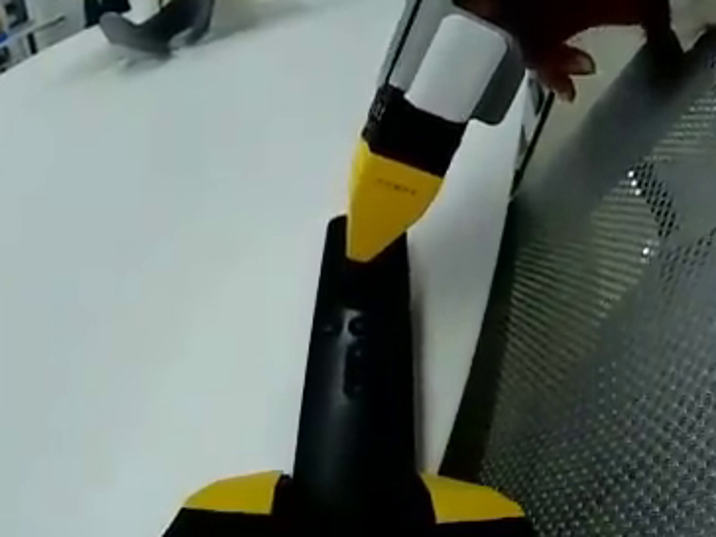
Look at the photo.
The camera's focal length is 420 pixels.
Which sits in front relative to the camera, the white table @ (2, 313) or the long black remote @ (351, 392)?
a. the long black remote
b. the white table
a

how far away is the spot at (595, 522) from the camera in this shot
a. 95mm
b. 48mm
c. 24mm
a

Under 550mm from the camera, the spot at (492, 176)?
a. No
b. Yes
b

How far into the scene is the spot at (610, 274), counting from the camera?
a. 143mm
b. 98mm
a

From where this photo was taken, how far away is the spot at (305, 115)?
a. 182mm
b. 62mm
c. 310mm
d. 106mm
c

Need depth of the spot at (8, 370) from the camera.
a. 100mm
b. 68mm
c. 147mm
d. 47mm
c

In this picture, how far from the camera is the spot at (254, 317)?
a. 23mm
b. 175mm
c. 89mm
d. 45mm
b

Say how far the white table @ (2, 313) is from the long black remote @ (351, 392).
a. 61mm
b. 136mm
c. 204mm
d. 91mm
c

